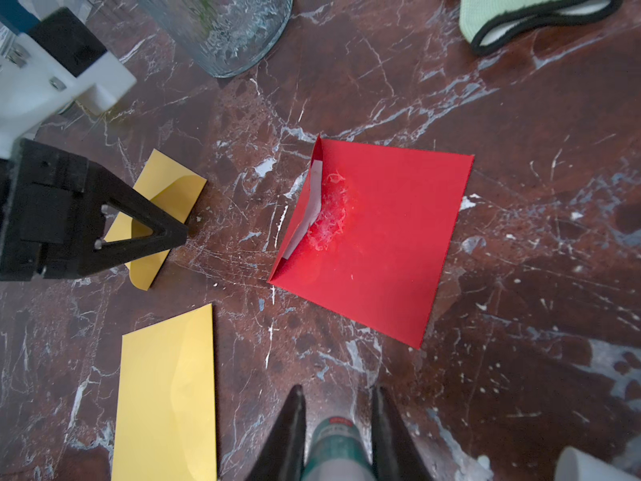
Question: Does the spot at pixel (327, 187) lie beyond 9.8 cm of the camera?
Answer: yes

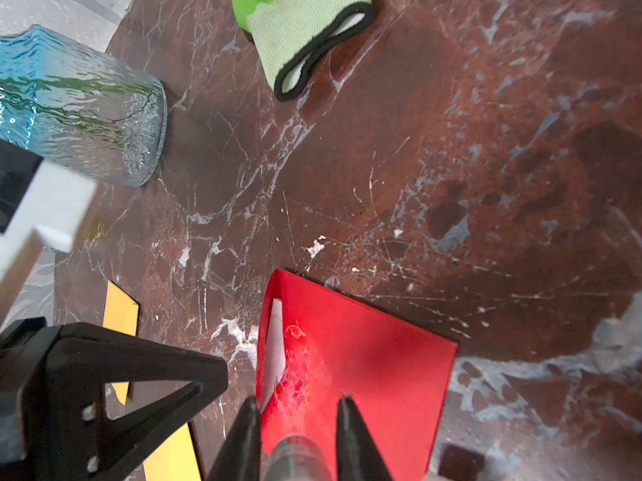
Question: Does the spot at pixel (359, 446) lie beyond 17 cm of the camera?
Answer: no

